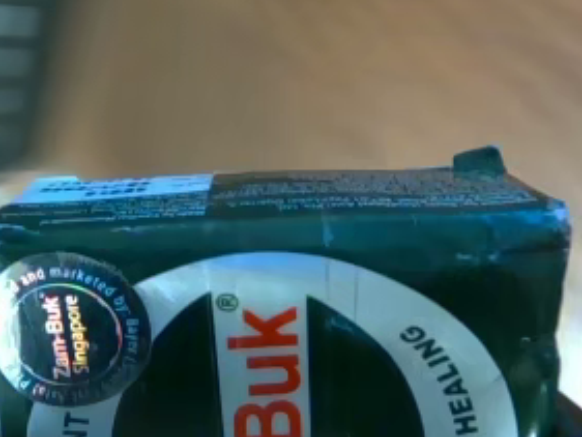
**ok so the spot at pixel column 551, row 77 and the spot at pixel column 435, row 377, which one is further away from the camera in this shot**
The spot at pixel column 551, row 77

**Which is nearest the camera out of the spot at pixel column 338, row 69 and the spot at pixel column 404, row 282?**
The spot at pixel column 404, row 282

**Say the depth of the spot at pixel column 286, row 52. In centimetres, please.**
26.9 centimeters

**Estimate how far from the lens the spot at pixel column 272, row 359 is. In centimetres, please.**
6.6 centimeters

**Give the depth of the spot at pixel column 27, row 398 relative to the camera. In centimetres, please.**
6.7 centimeters

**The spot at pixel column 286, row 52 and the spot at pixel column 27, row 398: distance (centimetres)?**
22.0 centimeters

